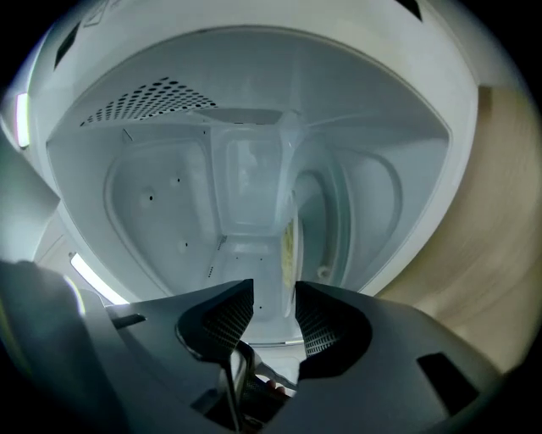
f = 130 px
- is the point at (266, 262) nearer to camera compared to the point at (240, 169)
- No
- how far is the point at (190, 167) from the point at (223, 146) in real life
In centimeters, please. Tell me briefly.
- Around 7.7 cm, point to point.
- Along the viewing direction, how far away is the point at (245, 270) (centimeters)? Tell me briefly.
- The camera is 28.9 cm from the point at (245, 270).
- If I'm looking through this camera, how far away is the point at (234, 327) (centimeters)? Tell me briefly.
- It's 7.3 cm away.
